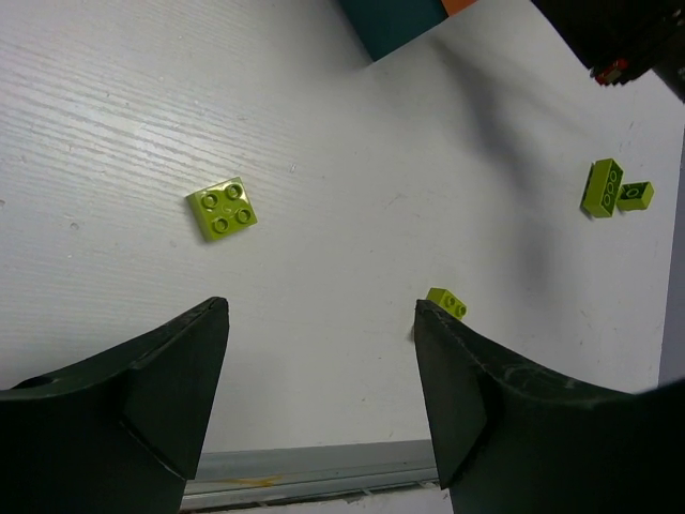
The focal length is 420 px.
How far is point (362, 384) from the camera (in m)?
0.343
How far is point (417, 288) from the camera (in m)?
0.370
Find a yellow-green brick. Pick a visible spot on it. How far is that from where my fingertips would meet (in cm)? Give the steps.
Where the fingertips would meet: pixel (319, 308), depth: about 14.9 cm
Yellow-green brick: pixel (605, 177), depth: about 49.3 cm
Ahead = object depth - fingertip depth = 49.3 - 14.9 = 34.4 cm
Right of the fingertips: about 32.7 cm
Down from the fingertips: about -11.6 cm
Straight-line distance = sqrt(ahead^2 + right^2 + down^2) = sqrt(34.4^2 + 32.7^2 + (-11.6)^2) = 48.9 cm
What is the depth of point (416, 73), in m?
0.363
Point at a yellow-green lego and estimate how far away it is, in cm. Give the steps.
Position in the image: (222, 208)
Edge pixels: (196, 220), (248, 199)
Size in the image = sqrt((248 - 196)^2 + (220 - 199)^2) = 56 px
Real size: about 3.4 cm
Depth = focal length * real size / size in the image = 420 * 3.4 / 56 = 25.5 cm
